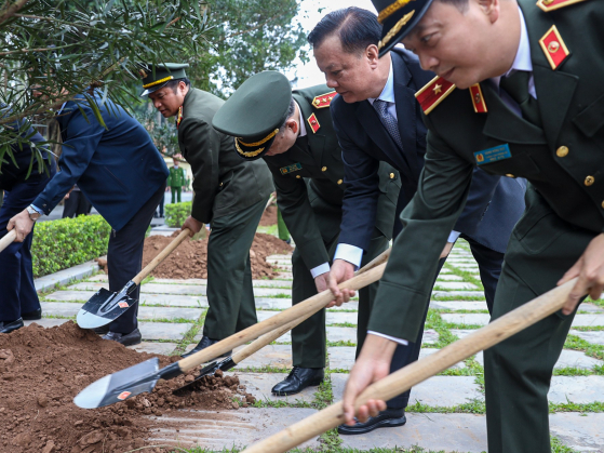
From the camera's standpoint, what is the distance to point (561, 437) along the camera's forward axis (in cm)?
294

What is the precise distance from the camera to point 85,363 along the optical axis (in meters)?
3.51

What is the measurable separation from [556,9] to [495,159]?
450 mm

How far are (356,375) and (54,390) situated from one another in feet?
6.55

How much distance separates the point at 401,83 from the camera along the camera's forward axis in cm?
290

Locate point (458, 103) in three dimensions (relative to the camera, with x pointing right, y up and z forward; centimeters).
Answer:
(48, 38, 189)

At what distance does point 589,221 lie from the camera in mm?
1898

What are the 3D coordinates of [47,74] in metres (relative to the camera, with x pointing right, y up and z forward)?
(-0.96, 0.57, 2.24)

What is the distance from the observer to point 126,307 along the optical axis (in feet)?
13.0

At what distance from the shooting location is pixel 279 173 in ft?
11.6

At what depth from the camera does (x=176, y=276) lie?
7.44 m

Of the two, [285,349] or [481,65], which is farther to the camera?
[285,349]

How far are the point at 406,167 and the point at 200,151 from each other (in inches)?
66.0

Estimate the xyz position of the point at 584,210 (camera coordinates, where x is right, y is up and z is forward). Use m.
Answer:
(0.86, 0.05, 1.89)

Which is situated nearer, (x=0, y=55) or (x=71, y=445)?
(x=0, y=55)

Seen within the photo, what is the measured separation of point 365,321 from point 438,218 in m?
1.62

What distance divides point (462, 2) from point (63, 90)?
1.69 metres

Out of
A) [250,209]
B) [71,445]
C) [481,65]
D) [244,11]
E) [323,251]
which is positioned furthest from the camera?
[244,11]

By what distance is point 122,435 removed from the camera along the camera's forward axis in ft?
9.08

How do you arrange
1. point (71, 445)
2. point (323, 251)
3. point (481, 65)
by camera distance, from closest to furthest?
point (481, 65) → point (71, 445) → point (323, 251)

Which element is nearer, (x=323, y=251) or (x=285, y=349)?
(x=323, y=251)

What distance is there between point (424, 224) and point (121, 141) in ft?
10.9

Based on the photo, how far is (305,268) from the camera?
374 centimetres
